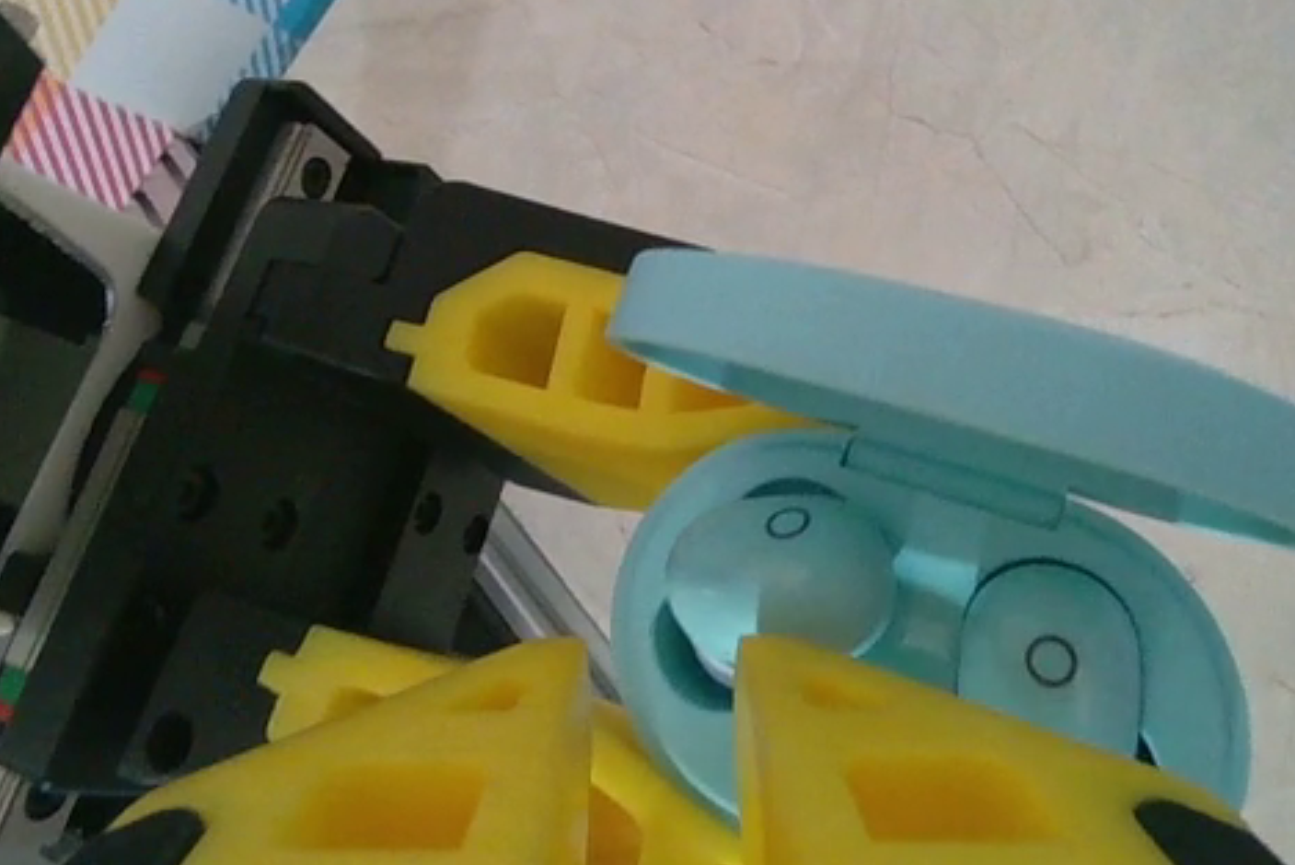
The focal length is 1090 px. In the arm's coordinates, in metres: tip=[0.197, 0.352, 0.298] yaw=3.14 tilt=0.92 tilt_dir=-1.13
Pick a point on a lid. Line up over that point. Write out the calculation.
Lid: at (1020, 410)
Spot straight below the gripper: (735, 689)
Offset right in the picture ≈ 0.035 m
Offset up in the picture ≈ 0.018 m
Picture right, in the arm's axes = (cos(yaw), sin(yaw)) = (cos(3.14), sin(3.14)) = (-1.000, 0.002)
Picture up, in the arm's axes = (-sin(yaw), cos(yaw)) = (-0.002, -1.000)
Move = offset right × picture right + offset up × picture up = 0.035 × (-1.000, 0.002) + 0.018 × (-0.002, -1.000) = (-0.035, -0.018) m
Target = tip + move = (0.197, 0.352) + (-0.035, -0.018) = (0.162, 0.334) m
Length of the move = √((-0.035)² + (-0.018)²) = 0.039 m
Lined up to begin with (within 0.02 m)? 0.039 ≥ 0.02, so no
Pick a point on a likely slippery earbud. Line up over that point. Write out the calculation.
Likely slippery earbud: at (799, 567)
Spot straight below the gripper: (735, 689)
Offset right in the picture ≈ 0.009 m
Offset up in the picture ≈ 0.011 m
Picture right, in the arm's axes = (cos(yaw), sin(yaw)) = (cos(3.14), sin(3.14)) = (-1.000, 0.002)
Picture up, in the arm's axes = (-sin(yaw), cos(yaw)) = (-0.002, -1.000)
Move = offset right × picture right + offset up × picture up = 0.009 × (-1.000, 0.002) + 0.011 × (-0.002, -1.000) = (-0.009, -0.011) m
Target = tip + move = (0.197, 0.352) + (-0.009, -0.011) = (0.188, 0.341) m
Length of the move = √((-0.009)² + (-0.011)²) = 0.014 m
Lined up to begin with (within 0.02 m)? 0.014 < 0.02, so yes
